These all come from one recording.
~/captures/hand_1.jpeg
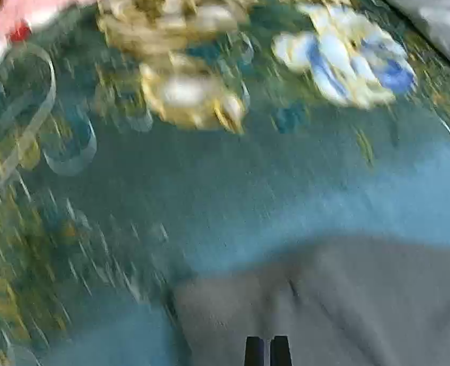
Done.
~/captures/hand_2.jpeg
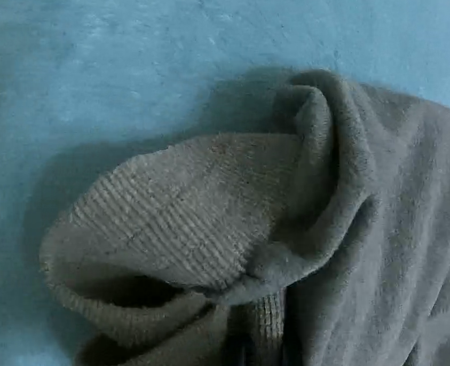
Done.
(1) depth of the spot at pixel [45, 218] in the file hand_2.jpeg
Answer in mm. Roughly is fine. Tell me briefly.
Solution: The depth is 97mm.
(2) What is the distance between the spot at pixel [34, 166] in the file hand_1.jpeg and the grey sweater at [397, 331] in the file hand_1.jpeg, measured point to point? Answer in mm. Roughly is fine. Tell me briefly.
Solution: I'd say 342mm.
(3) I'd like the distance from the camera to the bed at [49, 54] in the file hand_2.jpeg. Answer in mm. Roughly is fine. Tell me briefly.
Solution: The depth is 94mm.
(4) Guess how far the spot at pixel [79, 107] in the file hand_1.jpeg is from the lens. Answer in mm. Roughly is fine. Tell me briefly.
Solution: It's 301mm away.
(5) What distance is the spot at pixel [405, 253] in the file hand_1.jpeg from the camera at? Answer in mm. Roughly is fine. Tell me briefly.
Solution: The depth is 241mm.
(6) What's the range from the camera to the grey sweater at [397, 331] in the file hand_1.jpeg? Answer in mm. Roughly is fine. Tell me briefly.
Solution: Its depth is about 204mm.
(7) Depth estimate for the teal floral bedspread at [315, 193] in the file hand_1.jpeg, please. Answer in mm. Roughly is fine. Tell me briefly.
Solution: 277mm, roughly.
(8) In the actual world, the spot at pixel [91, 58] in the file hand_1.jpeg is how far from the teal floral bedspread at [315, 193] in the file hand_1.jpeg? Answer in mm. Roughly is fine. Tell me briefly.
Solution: Around 282mm.
